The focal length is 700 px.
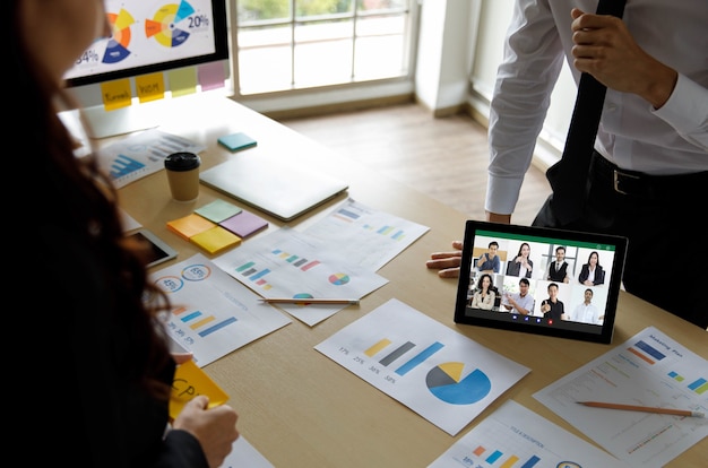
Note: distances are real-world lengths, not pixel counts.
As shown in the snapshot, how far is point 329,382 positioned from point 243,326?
0.69ft

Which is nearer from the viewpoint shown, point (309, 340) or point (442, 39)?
point (309, 340)

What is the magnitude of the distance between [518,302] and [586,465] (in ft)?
1.08

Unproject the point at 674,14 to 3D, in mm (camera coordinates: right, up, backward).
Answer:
(613, 420, -1340)

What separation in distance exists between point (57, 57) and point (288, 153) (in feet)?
4.22

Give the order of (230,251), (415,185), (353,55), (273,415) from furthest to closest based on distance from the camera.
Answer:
1. (353,55)
2. (415,185)
3. (230,251)
4. (273,415)

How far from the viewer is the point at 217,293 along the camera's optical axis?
1.35m

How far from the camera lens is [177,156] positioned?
1.60m

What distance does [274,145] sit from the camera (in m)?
1.89

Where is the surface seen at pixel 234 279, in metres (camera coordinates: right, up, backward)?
(-0.24, -0.09, -1.39)

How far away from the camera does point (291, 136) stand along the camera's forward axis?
1942 millimetres

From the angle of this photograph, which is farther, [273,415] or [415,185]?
[415,185]

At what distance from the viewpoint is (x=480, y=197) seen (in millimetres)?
3383

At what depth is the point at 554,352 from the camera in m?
1.25

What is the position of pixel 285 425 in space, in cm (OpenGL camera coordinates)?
(-10, -29, -107)

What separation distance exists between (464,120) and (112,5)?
8.86 ft

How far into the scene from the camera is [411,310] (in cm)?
133

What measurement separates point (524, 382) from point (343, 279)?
1.35ft

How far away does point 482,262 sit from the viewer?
1.27 metres

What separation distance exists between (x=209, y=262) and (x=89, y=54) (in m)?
0.68

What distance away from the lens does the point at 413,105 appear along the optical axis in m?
4.25

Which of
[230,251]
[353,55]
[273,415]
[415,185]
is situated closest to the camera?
[273,415]

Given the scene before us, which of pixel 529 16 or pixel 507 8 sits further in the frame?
pixel 507 8
